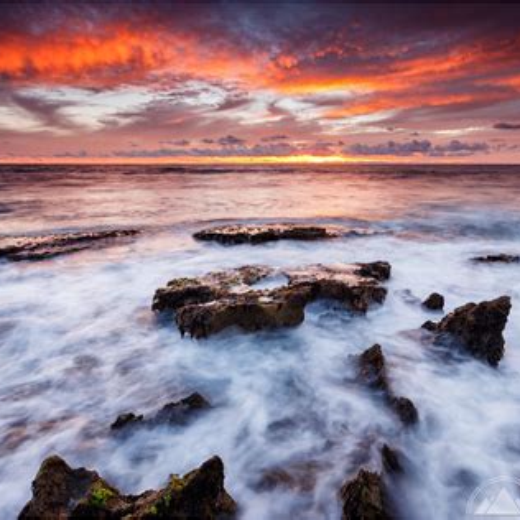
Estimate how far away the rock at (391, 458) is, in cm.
397.9
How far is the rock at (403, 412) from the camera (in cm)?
460.7
